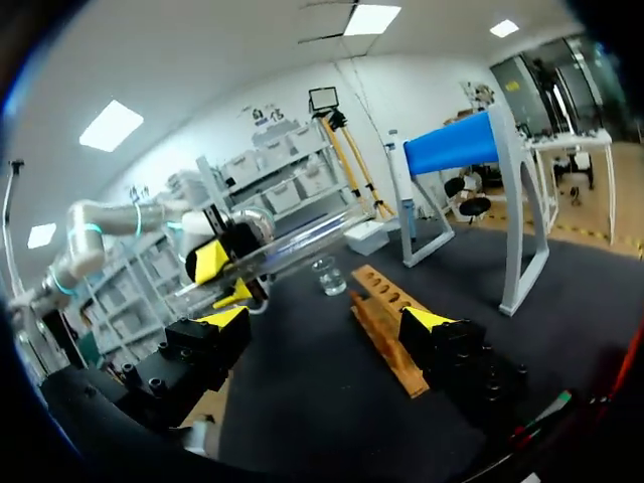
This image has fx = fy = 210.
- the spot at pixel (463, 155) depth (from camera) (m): 0.25
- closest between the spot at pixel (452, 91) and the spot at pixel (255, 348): spot at pixel (255, 348)
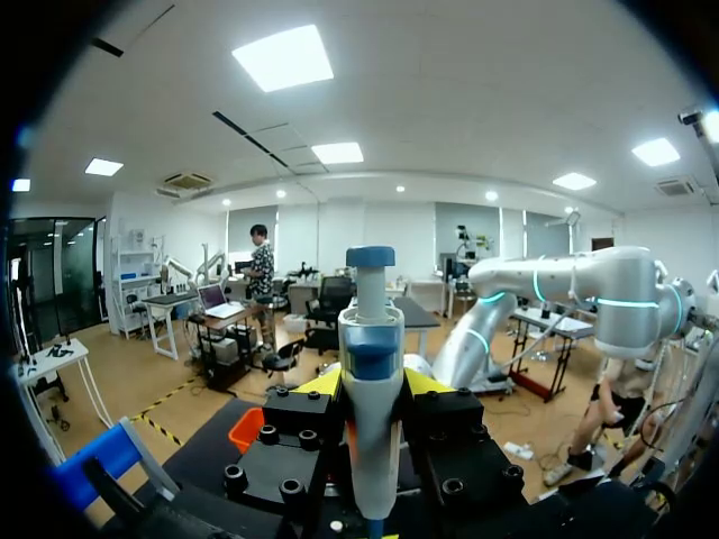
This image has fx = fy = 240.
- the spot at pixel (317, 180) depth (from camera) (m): 3.63
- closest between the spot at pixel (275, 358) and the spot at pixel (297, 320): spot at pixel (275, 358)
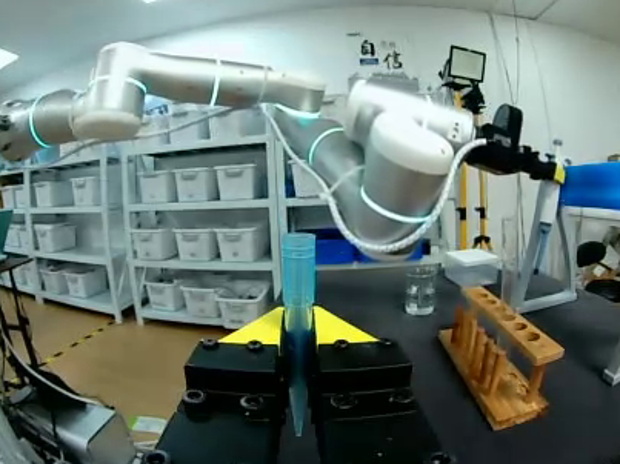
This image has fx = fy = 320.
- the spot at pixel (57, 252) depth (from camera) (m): 2.33
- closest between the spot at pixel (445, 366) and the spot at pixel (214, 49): spot at pixel (445, 366)
